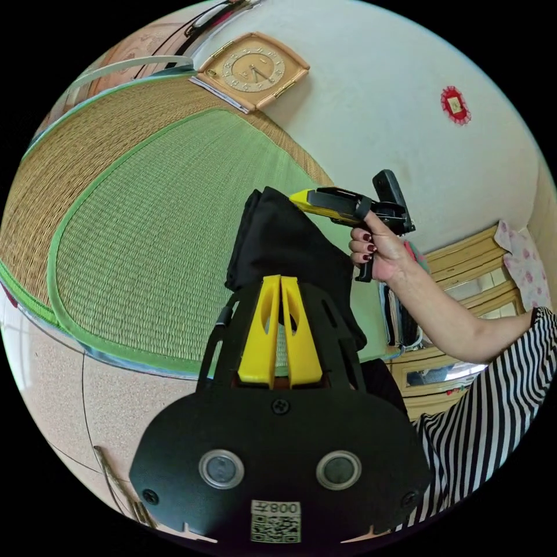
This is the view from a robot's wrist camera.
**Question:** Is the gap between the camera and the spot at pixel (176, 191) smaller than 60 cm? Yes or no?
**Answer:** yes

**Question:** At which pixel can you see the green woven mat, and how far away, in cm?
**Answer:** (145, 232), 17.7 cm

